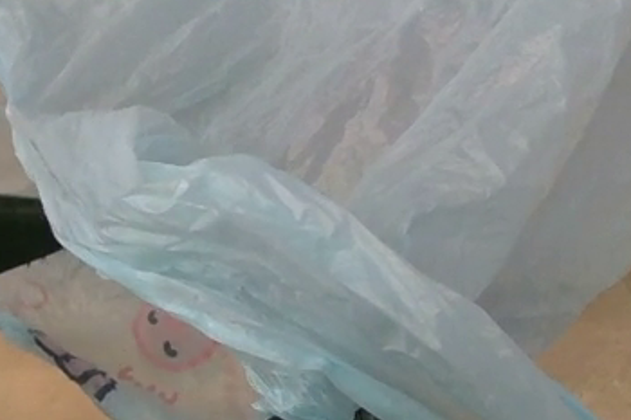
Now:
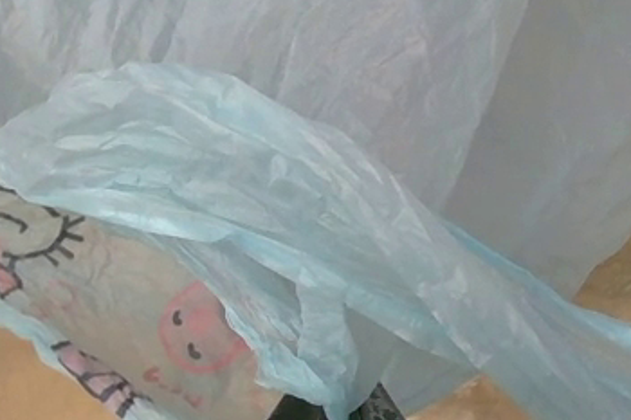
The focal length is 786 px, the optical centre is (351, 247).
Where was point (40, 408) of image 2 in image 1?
[16, 366]
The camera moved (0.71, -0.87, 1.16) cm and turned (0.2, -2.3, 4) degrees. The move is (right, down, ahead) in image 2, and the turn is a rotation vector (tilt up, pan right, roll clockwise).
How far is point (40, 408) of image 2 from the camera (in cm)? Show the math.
Same point in image 1: (16, 366)
Lens distortion: small
Without the rotation = (16, 366) rotated by (-0.2, 2.3, -4) degrees = (61, 389)
Parallax in x = 61 − 40 = 21 px
Pixels from centre = 61 − 351 = -290 px
Depth = (focal length × move right − pixels from centre × move ahead) ÷ parallax = (786 × 0.71 − (-290) × 1.16) ÷ 21 = (558.06 − (-336.4)) ÷ 21 = 894.46 ÷ 21 = 42.6 cm
